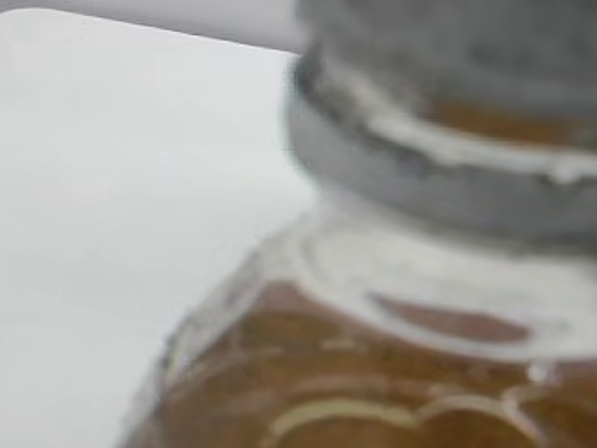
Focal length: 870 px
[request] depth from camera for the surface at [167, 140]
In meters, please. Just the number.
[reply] 0.522
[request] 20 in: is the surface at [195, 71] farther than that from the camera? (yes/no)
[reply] Yes.
